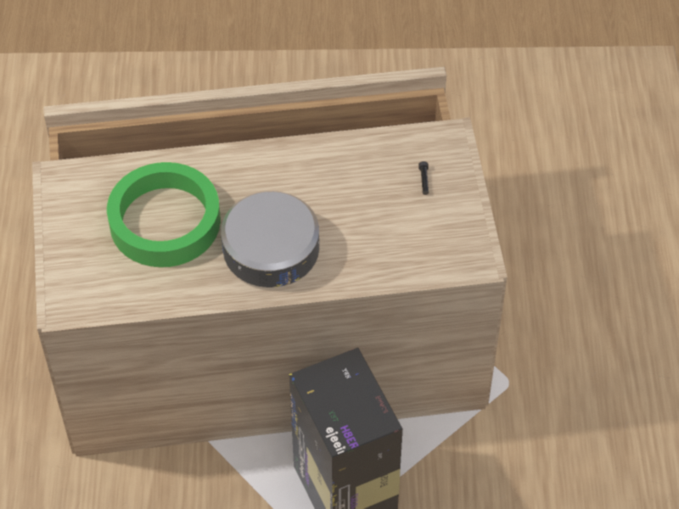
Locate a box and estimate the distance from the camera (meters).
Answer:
[345,435], 1.387 meters

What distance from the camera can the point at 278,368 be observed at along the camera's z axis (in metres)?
1.488

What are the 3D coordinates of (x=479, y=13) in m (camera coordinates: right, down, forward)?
(0.275, -0.473, 3.195)

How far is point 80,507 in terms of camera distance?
1539 millimetres

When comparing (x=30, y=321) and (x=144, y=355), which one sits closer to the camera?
(x=144, y=355)

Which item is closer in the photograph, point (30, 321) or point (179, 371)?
point (179, 371)

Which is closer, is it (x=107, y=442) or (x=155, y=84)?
(x=107, y=442)

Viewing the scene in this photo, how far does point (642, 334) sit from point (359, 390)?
37.6cm

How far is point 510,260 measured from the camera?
1.703 metres

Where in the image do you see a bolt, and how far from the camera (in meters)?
(424, 176), 1.476 meters

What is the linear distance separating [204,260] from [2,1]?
1931 millimetres

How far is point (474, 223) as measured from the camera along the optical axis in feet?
4.774

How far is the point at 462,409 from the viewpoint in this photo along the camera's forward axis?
159.4 centimetres

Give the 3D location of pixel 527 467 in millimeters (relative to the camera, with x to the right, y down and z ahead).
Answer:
(180, 204, 1563)

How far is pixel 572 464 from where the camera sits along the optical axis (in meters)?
1.565

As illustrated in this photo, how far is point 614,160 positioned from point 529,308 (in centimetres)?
22.0

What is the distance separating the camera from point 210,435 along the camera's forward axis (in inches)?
61.86

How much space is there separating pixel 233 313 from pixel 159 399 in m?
0.151

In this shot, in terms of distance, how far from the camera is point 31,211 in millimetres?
1740
